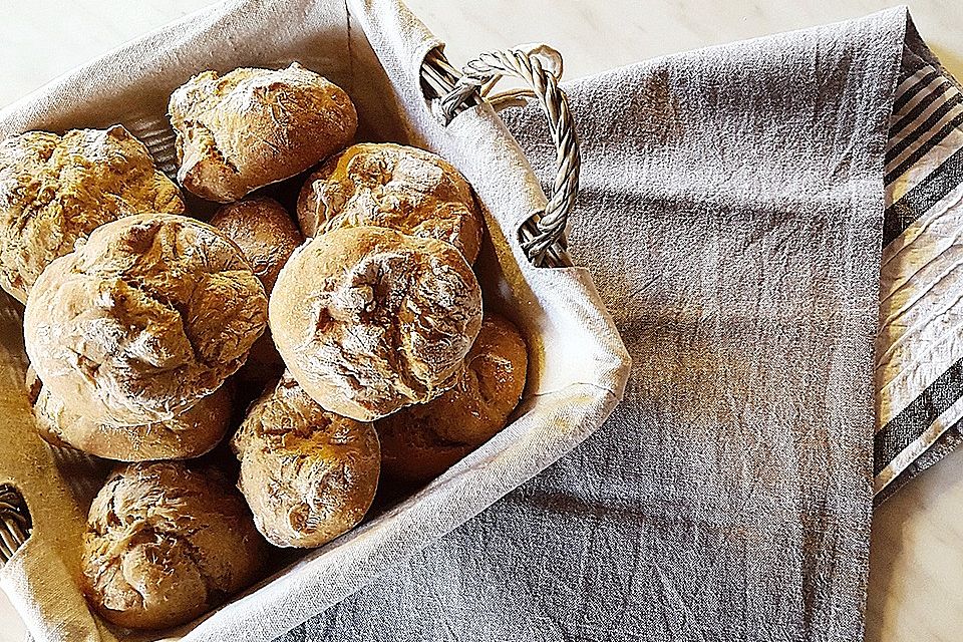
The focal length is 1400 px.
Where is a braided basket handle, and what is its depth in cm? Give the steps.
Location: (561, 131)
Edge pixels: (495, 51), (571, 264)
Size in pixels = √((571 − 495)² + (264 − 51)²) = 226 px
Real size ≈ 9.5 cm
Distance = focal length × real size ÷ size in pixels = 1400 × 9.5 ÷ 226 = 58.8 cm
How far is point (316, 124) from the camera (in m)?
0.63
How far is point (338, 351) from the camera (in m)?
0.56
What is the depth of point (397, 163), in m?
0.63
